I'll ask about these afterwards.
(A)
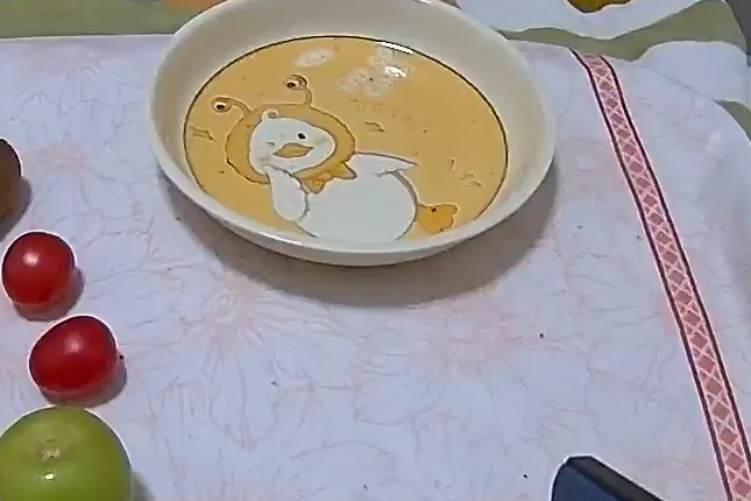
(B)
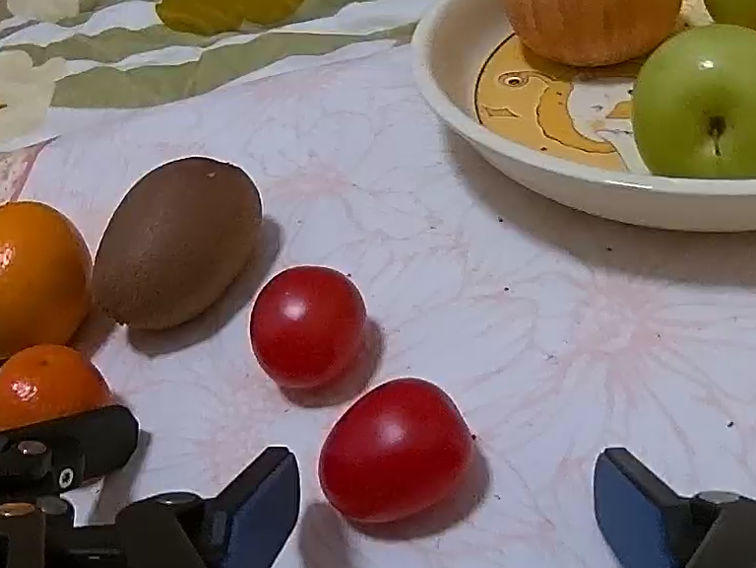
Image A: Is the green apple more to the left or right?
left

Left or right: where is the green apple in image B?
right

